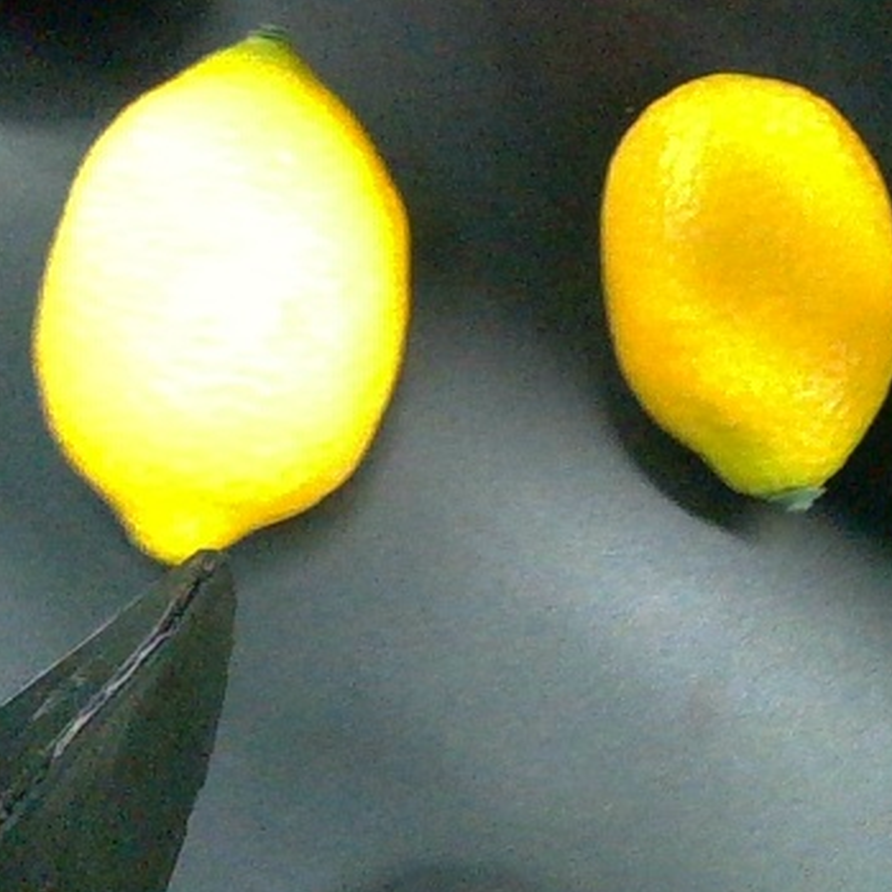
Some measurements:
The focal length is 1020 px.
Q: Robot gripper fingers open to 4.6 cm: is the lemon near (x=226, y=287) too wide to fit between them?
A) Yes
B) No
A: A
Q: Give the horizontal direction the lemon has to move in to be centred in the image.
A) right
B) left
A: A
